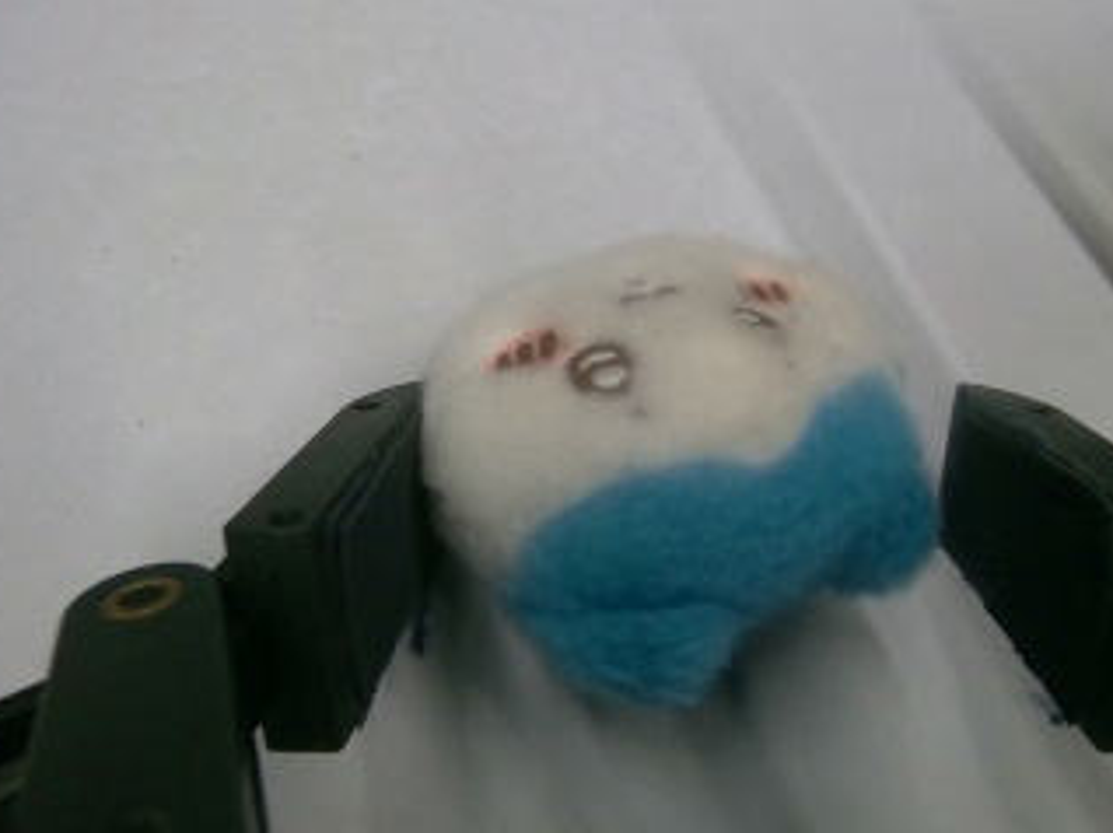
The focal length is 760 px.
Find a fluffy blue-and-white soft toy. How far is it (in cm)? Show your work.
Position in the image: (673, 456)
Opposite edges: (450, 543), (895, 395)
Size in the image = √((895 - 450)² + (543 - 395)²) = 469 px
Actual size ≈ 5.2 cm
Depth = focal length · actual size / size in the image = 760 · 5.2 / 469 = 8.4 cm
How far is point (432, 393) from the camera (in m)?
0.09
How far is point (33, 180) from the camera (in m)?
0.12
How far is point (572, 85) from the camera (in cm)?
15.4
